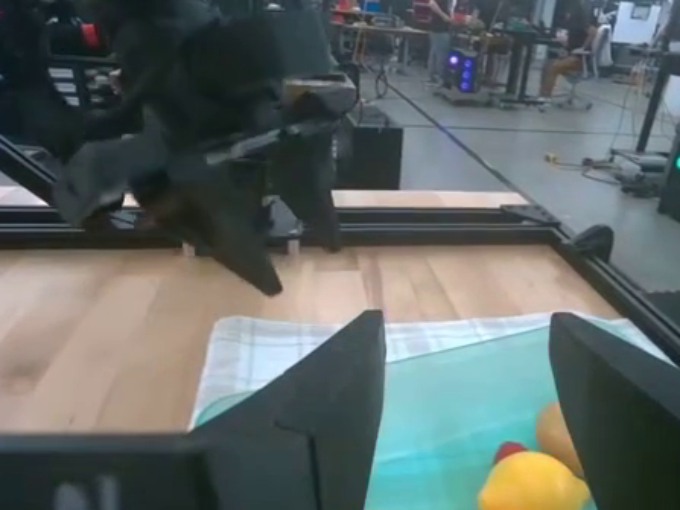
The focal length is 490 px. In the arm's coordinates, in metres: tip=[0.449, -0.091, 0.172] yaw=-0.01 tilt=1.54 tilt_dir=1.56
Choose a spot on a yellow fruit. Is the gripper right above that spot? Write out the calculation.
Yellow fruit: pixel (533, 497)
Where the gripper would land: below the picture
Error right in the picture ≈ 0.061 m
Error up in the picture ≈ 0.084 m
Picture right, in the arm's axes = (cos(yaw), sin(yaw)) = (cos(-0.01), sin(-0.01)) = (1.000, -0.010)
Picture up, in the arm's axes = (-sin(yaw), cos(yaw)) = (0.010, 1.000)
Move = error right × picture right + error up × picture up = 0.061 × (1.000, -0.010) + 0.084 × (0.010, 1.000) = (0.062, 0.083) m
New position = tip + move = (0.449, -0.091) + (0.062, 0.083) = (0.511, -0.008) m
Length of the move = √(0.062² + 0.083²) = 0.104 m
Lined up (within 0.02 m)? 0.104 ≥ 0.02, so no
